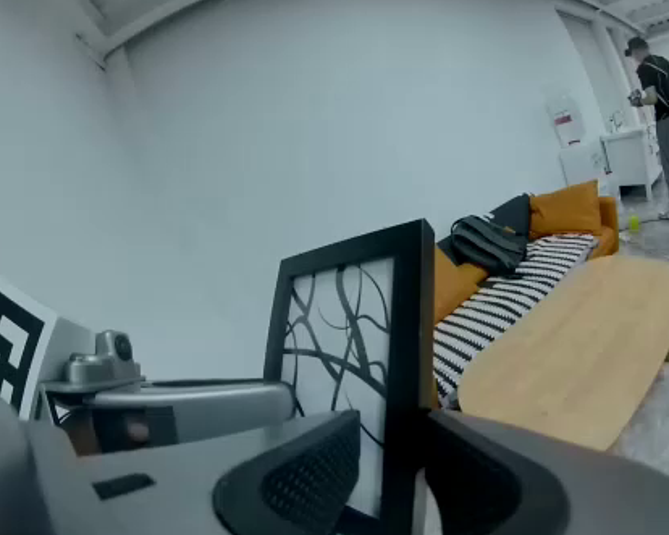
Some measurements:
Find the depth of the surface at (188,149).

Approx. 1.19 m

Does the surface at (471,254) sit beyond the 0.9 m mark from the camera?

Yes

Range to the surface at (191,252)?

Approx. 1.23 m

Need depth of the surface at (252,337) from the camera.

Approx. 1.29 m

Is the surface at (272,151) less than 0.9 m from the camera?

No

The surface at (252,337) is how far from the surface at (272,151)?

Approx. 0.98 m

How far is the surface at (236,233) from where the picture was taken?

Approx. 1.27 m

